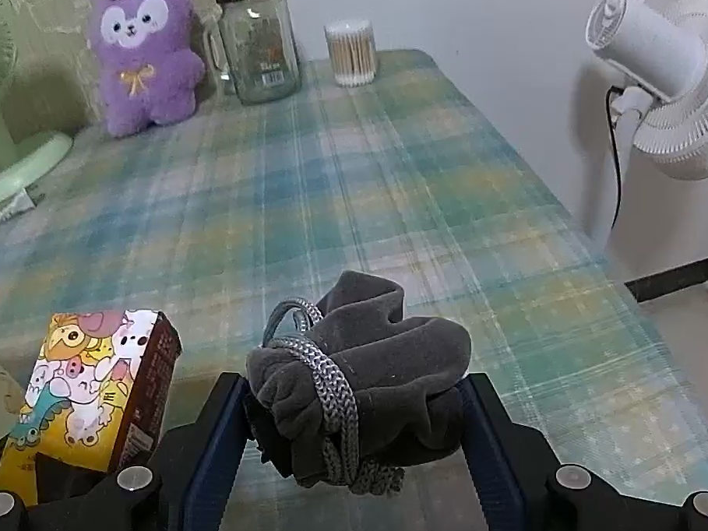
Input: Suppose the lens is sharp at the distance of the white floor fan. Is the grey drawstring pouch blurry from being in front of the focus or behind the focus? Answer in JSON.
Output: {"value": "in front of the focus"}
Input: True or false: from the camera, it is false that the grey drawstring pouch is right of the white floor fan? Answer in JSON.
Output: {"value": "true"}
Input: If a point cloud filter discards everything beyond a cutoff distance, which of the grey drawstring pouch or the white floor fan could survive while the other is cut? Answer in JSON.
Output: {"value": "the grey drawstring pouch"}
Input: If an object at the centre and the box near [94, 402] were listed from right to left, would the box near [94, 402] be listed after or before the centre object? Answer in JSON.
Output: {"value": "after"}
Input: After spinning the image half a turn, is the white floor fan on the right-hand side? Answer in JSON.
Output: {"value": "no"}
